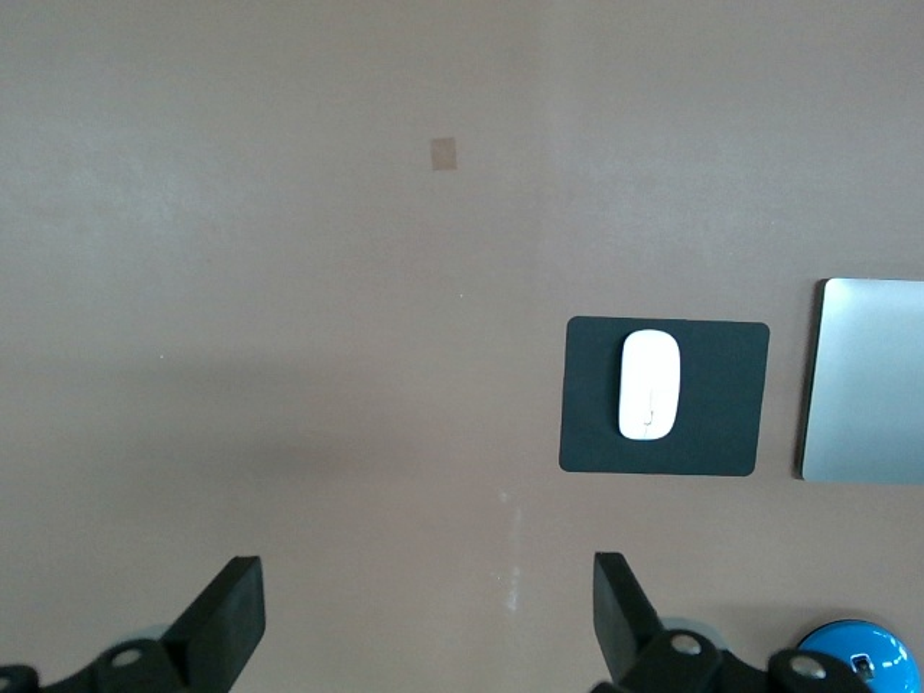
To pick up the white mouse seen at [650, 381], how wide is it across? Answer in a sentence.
That'd be about 5.9 cm.

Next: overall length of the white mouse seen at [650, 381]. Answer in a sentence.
My estimate is 11.2 cm.

